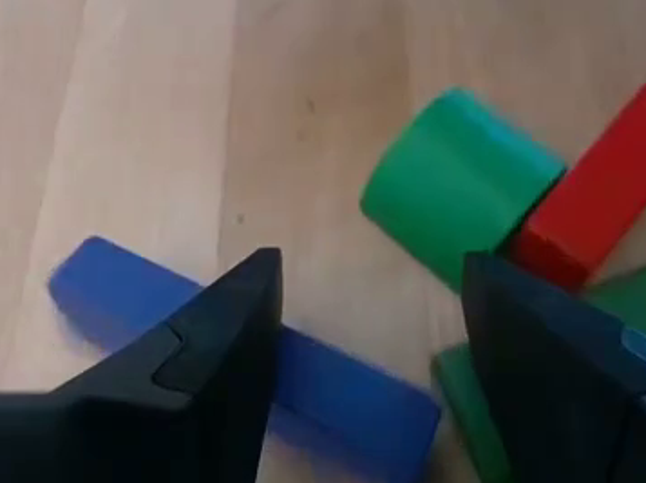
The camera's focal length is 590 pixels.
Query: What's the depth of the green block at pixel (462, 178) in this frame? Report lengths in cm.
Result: 11.8 centimetres.
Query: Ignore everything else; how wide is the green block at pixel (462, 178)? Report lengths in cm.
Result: 2.9 centimetres.
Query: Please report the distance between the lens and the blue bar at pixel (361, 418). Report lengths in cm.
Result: 9.7 centimetres.
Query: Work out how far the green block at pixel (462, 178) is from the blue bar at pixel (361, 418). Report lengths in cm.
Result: 5.0 centimetres.
